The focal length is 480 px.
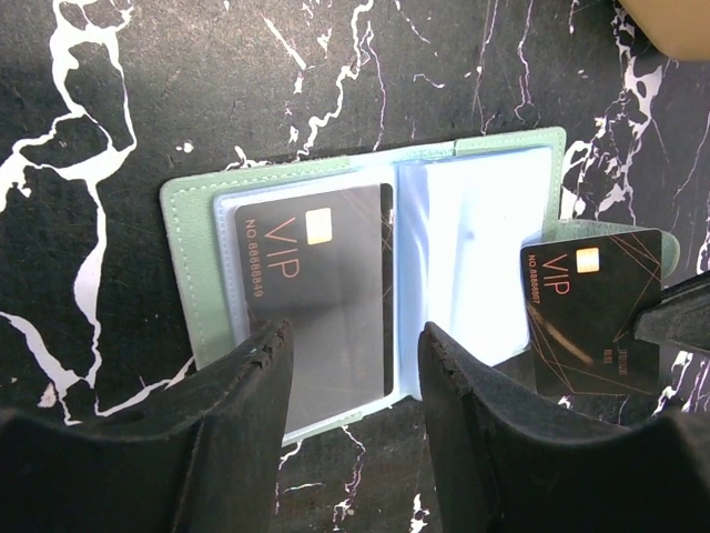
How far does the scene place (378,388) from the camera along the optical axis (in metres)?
0.19

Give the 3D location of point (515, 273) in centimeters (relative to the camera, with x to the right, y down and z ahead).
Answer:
(6.8, 0.3, 20.4)

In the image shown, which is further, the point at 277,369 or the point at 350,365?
the point at 350,365

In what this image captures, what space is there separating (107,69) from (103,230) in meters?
0.04

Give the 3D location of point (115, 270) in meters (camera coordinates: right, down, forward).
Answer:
(-0.068, 0.001, 0.137)

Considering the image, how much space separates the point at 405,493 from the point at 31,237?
190 mm

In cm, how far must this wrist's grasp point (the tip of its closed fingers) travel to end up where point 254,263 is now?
3.7

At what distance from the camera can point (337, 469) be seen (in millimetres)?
202

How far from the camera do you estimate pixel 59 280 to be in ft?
0.43

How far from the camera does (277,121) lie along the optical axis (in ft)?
0.48

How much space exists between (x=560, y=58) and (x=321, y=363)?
0.15 m

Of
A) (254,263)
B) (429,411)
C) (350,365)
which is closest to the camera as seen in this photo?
(429,411)

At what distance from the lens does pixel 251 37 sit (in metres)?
0.14

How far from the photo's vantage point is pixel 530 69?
0.601 ft

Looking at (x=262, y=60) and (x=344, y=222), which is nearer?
(x=262, y=60)

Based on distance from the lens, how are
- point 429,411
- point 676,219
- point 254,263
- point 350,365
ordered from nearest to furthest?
1. point 429,411
2. point 254,263
3. point 350,365
4. point 676,219

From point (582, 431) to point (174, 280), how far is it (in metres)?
0.12

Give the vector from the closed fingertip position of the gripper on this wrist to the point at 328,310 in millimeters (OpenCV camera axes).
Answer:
(-9, -4, 18)

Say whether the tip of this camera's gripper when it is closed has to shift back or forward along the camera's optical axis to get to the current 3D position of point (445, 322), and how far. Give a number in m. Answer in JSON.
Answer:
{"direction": "forward", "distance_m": 0.042}

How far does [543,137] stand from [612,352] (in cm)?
9.9

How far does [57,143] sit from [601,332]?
0.692 ft

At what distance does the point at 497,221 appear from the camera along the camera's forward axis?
188mm

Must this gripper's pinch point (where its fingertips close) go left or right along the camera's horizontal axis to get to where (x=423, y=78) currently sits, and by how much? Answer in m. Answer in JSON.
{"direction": "right", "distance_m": 0.024}

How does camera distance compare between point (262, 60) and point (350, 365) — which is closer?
point (262, 60)

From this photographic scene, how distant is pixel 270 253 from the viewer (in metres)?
0.15

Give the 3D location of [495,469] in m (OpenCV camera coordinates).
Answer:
(0.019, 0.027, 0.063)

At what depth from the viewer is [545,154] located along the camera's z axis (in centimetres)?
19.4
